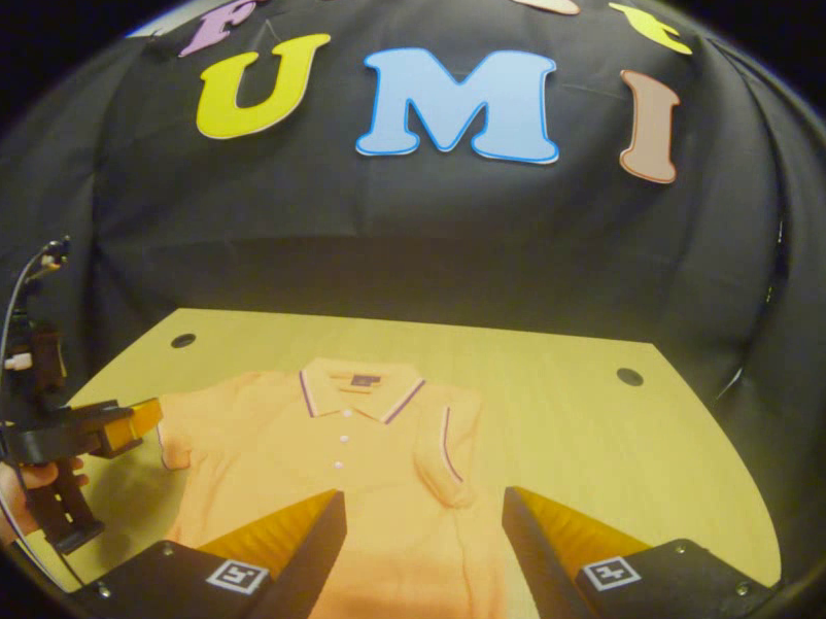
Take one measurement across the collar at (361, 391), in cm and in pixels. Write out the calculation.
Real span ≈ 14.6 cm
Edge pixels: (302, 387), (414, 395)
Apparent span = √((414 − 302)² + (395 − 387)²) = 112 px
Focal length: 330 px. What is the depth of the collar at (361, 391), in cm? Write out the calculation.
Distance from the camera = focal length × real span / apparent span = 330 × 14.6 / 112 = 43.0 cm
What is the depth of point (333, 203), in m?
0.503
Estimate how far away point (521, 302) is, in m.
0.584
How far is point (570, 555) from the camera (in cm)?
8.0
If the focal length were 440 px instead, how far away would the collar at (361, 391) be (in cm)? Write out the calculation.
Distance from the camera = focal length × real span / apparent span = 440 × 14.6 / 112 = 57.4 cm
